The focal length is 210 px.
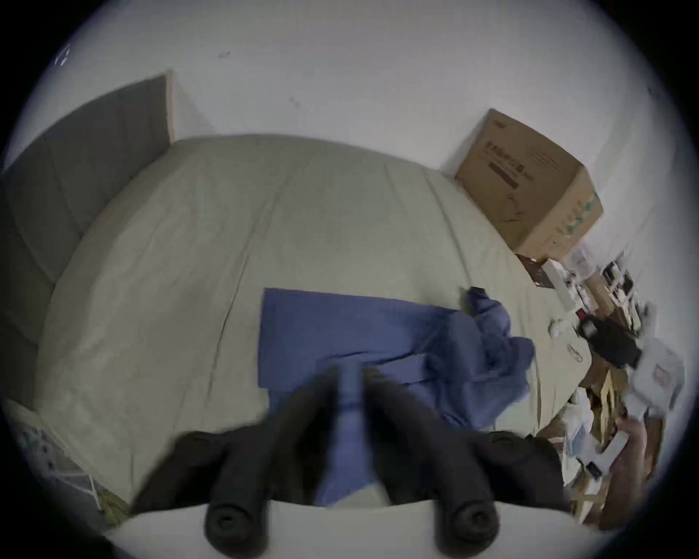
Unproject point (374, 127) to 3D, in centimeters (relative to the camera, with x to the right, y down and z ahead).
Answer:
(11.1, -70.3, 78.2)

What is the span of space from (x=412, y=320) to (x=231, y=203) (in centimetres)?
44.5

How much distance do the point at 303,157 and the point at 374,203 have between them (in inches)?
12.49

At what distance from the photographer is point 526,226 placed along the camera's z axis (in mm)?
618

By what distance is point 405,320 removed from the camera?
1.085 feet

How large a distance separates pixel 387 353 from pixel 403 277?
164mm

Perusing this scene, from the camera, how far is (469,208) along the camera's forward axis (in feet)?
2.51

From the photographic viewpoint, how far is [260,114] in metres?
0.65

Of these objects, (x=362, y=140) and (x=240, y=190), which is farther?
(x=362, y=140)

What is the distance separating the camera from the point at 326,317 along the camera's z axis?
11.80 inches

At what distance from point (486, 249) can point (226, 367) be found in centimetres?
74.8

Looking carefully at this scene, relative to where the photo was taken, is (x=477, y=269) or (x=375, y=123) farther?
(x=375, y=123)

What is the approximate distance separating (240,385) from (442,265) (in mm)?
461

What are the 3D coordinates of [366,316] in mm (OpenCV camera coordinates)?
(25, 56, 317)

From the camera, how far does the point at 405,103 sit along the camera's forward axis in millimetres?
685

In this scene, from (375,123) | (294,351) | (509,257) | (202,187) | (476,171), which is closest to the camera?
(294,351)

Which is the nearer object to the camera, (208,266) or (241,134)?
(208,266)

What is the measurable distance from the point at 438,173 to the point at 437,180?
0.16 meters

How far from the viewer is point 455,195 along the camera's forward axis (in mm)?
811

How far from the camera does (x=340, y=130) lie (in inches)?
30.62

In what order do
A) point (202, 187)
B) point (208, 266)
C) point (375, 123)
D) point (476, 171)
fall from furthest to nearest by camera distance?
point (476, 171), point (375, 123), point (202, 187), point (208, 266)

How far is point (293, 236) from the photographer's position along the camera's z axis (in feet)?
1.25

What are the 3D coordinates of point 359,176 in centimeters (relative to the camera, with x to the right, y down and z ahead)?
(3.1, -34.0, 62.0)
